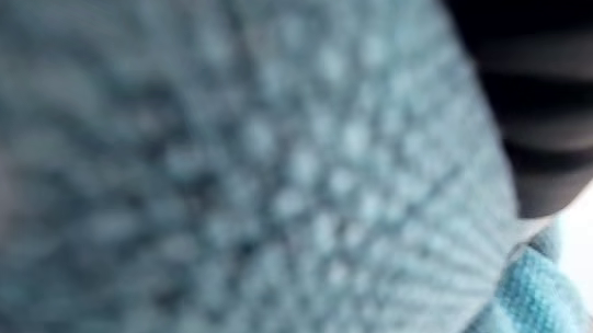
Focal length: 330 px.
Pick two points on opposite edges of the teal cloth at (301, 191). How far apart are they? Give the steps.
True size ≈ 6.9 cm
Endpoints: (14, 191), (512, 191)
Size in pixels = 512 − 14 = 498 px
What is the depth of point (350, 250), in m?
0.044
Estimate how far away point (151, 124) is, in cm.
3.4
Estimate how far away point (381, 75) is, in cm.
3.9
